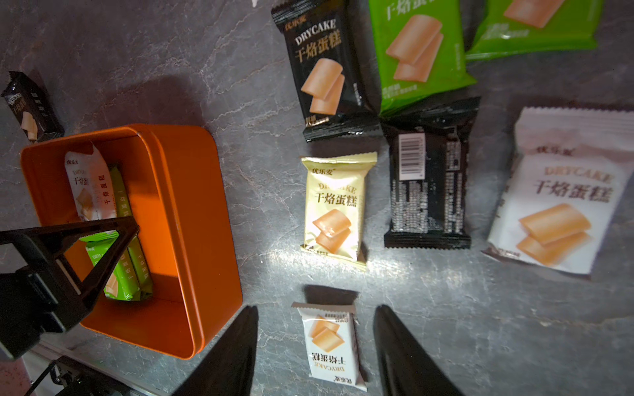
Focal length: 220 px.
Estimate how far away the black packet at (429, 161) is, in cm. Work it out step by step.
Actual size ≈ 8.4 cm
Opposite edges: (427, 247), (431, 107)
Size in pixels = √((431 − 427)² + (247 − 107)²) = 140 px
Distance = focal length × actual size ÷ size in pixels = 220 × 8.4 ÷ 140 = 13.2 cm
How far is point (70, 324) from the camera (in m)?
0.151
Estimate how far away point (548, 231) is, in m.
0.121
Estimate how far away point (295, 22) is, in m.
0.142
